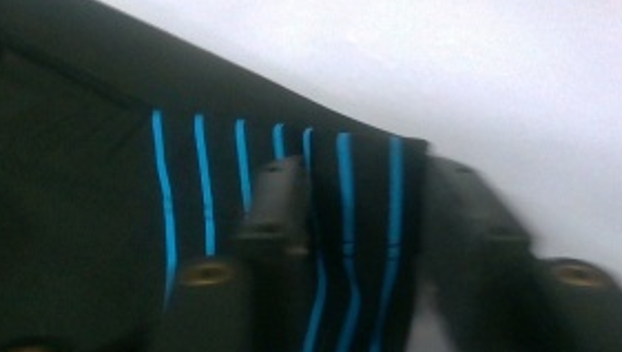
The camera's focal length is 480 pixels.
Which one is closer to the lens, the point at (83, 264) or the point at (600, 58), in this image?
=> point at (83, 264)
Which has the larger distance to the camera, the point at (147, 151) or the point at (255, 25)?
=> point at (255, 25)
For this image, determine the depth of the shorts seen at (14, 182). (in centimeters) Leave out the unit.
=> 11.6
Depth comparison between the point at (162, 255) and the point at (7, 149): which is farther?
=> point at (7, 149)
